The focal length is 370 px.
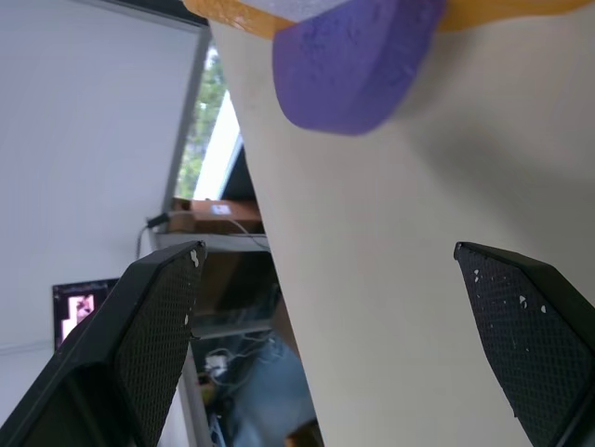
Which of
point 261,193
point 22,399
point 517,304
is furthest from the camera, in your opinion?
point 261,193

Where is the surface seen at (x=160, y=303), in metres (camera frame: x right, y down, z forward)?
(-0.027, 0.015, 0.071)

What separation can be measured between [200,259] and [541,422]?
83 mm

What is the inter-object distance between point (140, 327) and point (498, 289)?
75 millimetres

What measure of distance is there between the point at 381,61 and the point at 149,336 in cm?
11.6

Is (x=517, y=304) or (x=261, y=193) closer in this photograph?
(x=517, y=304)

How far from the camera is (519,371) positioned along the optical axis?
7.4 centimetres

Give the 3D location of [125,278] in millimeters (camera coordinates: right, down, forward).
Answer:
(-34, 11, 72)

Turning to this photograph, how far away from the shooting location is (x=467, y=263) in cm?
9.8

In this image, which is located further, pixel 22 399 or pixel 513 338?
pixel 513 338

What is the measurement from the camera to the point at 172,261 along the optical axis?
8.0cm

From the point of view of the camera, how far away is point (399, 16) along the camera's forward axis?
0.123m

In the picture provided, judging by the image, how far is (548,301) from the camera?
6.6cm

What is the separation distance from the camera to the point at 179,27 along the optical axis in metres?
0.732

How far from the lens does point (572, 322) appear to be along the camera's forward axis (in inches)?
2.41

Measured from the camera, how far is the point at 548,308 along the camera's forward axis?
0.214 ft

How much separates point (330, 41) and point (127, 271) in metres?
0.127

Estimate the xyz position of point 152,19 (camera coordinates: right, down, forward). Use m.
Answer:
(-0.282, -0.399, 0.704)

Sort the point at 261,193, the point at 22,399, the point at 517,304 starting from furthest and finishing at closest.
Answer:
the point at 261,193 → the point at 517,304 → the point at 22,399

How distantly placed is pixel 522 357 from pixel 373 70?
0.103 m

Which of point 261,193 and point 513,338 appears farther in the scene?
point 261,193

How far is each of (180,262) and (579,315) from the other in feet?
0.259

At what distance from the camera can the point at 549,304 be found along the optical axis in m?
0.065
